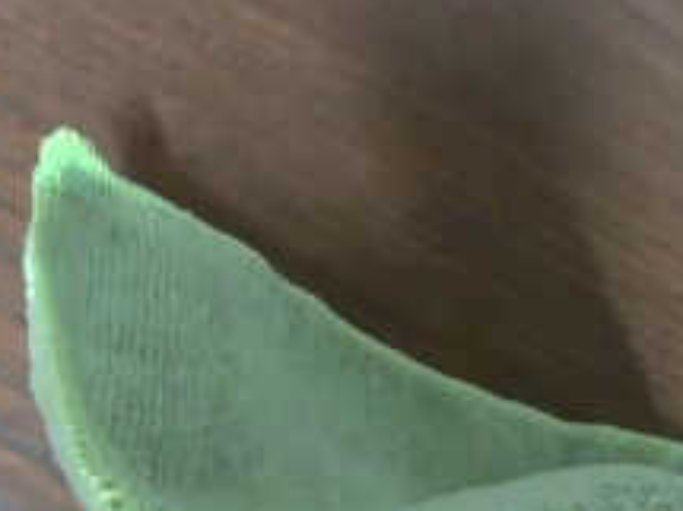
- depth at point (665, 226): 282 mm
- range to point (621, 271): 275 mm
- point (652, 39) distance from lens: 296 mm
- more distant: point (331, 99) or point (290, 439): Point (331, 99)
- point (157, 363) z-depth: 219 mm
